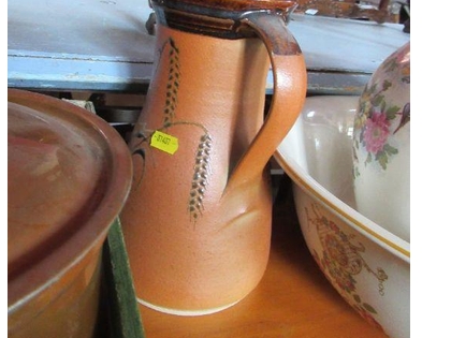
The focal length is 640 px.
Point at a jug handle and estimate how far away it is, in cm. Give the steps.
Pixel: (280, 94)
Endpoints: (248, 182), (282, 19)
Size in the image = √((282 − 248)² + (182 − 19)²) = 167 px
Physical size ≈ 12.8 cm
Depth = focal length × physical size / size in the image = 640 × 12.8 / 167 = 49.1 cm
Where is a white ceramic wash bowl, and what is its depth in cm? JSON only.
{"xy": [340, 222], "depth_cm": 53.5}
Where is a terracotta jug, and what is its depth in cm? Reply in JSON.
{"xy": [211, 144], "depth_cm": 54.5}
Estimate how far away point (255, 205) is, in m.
0.588
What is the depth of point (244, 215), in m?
0.571
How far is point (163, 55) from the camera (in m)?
0.557
